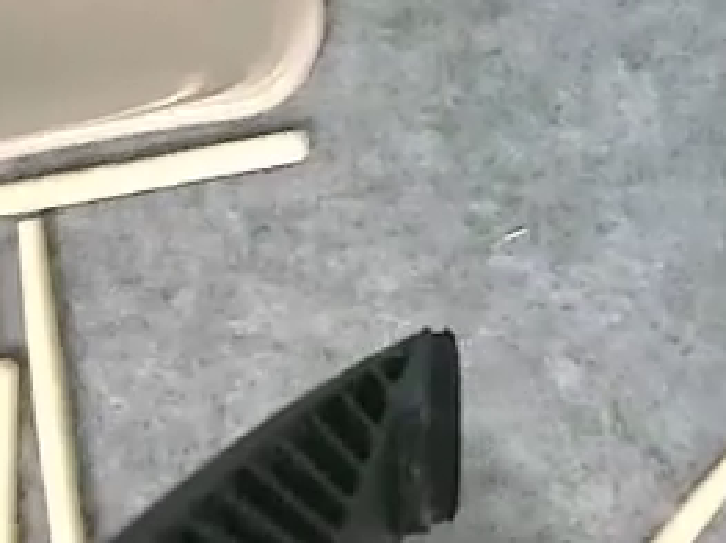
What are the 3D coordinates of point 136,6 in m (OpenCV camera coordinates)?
(-0.027, -0.033, 0.157)

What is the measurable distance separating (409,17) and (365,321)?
0.056m

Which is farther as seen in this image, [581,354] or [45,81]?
[581,354]

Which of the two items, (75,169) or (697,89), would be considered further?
(75,169)

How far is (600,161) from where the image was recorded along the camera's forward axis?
215 mm

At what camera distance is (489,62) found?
216mm

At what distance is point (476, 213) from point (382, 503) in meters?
0.115

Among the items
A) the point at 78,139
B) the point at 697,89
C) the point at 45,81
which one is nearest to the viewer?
the point at 45,81

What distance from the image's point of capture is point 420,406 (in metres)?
0.118

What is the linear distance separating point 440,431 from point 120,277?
0.426 feet

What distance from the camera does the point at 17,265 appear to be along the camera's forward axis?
9.65 inches

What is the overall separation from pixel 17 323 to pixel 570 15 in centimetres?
11.8

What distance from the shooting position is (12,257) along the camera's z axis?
9.65 inches

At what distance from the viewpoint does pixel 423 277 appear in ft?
0.743

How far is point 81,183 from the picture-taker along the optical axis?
0.771 feet

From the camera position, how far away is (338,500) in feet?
0.347

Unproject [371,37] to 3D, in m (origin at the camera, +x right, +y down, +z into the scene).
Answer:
(0.001, -0.042, 0.221)

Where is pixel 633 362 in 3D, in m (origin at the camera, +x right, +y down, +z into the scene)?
(0.048, 0.017, 0.220)

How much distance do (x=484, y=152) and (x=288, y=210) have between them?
38 mm

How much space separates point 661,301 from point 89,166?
10.7cm

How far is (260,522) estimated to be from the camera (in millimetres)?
100

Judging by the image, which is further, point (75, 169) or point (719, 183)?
point (75, 169)

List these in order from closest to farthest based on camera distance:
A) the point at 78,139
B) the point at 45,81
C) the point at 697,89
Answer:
1. the point at 45,81
2. the point at 697,89
3. the point at 78,139
